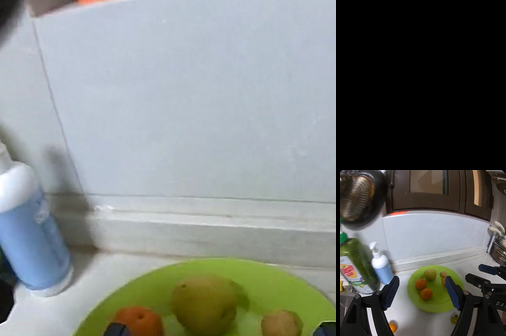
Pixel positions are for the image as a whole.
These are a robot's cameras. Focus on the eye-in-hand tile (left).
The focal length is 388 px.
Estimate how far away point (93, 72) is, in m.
0.298
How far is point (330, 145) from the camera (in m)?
0.297
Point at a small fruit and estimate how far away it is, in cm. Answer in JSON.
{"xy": [281, 326], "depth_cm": 27.6}
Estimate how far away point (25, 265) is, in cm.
32.9
